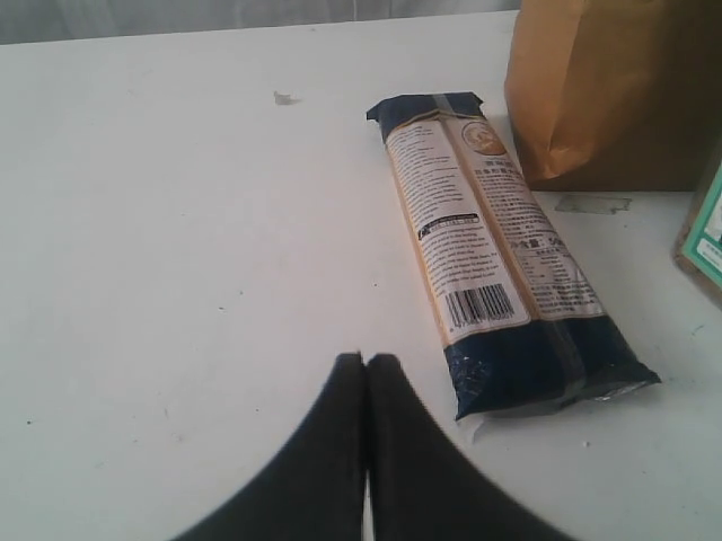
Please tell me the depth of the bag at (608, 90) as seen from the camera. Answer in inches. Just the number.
12.8
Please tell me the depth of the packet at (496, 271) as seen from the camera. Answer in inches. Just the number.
11.9
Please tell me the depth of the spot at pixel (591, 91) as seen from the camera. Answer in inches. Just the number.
13.0
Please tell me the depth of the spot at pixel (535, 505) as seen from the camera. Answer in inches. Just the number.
9.2
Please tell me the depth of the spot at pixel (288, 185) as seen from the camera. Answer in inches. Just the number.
16.2
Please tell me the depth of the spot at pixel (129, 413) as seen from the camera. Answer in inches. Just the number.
10.6
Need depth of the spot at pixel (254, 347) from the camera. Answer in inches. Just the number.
11.7
